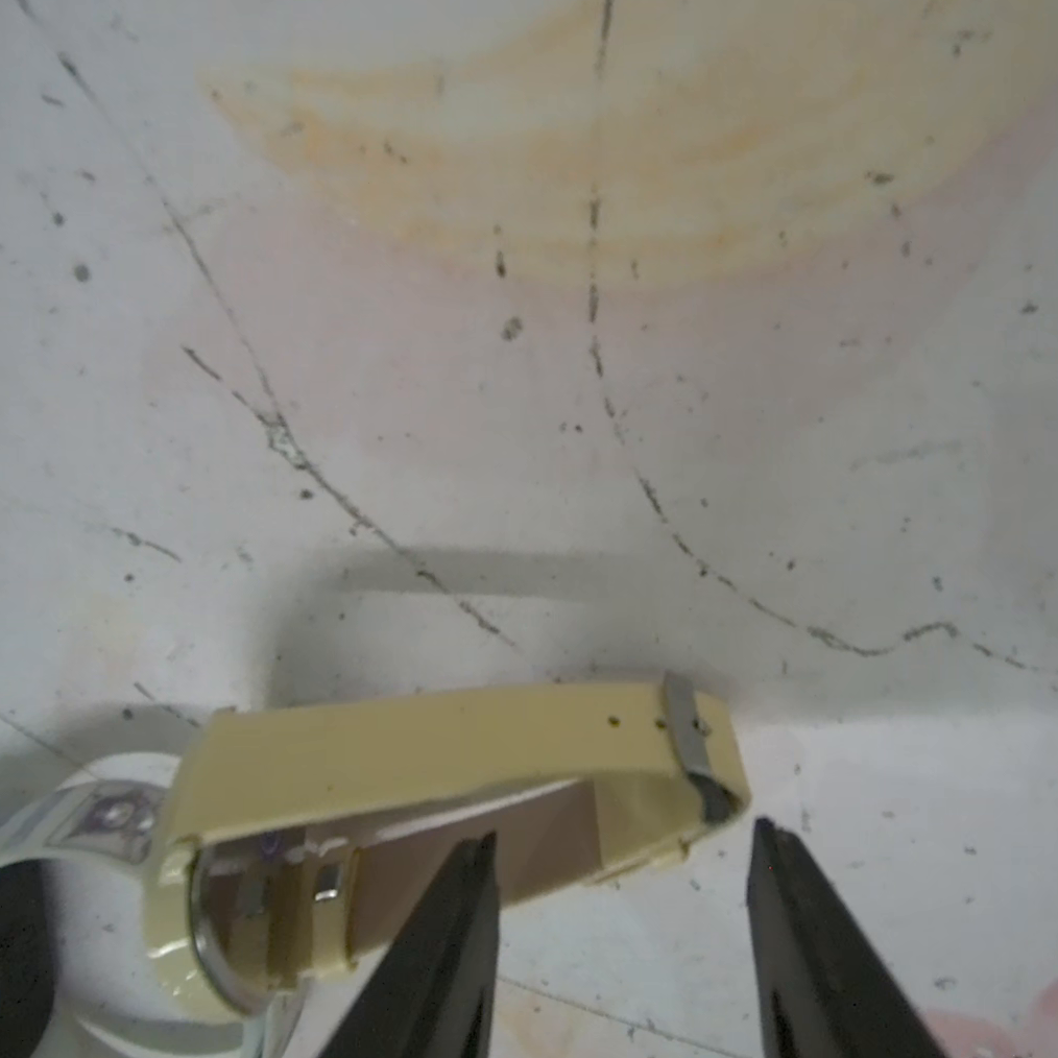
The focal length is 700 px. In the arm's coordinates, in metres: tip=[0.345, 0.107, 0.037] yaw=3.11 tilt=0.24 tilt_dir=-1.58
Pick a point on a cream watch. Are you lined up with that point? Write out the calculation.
Cream watch: pixel (451, 764)
Spot straight below the gripper: (621, 829)
Offset right in the picture ≈ -0.021 m
Offset up in the picture ≈ 0.015 m
Picture right, in the arm's axes = (cos(yaw), sin(yaw)) = (cos(3.11), sin(3.11)) = (-1.000, 0.032)
Picture up, in the arm's axes = (-sin(yaw), cos(yaw)) = (-0.032, -1.000)
Move = offset right * picture right + offset up * picture up = -0.021 * (-1.000, 0.032) + 0.015 * (-0.032, -1.000) = (0.021, -0.016) m
Target = tip + move = (0.345, 0.107) + (0.021, -0.016) = (0.366, 0.091) m
Distance to move = sqrt(0.021^2 + (-0.016)^2) = 0.026 m
Lined up (within 0.02 m)? 0.026 >= 0.02, so no
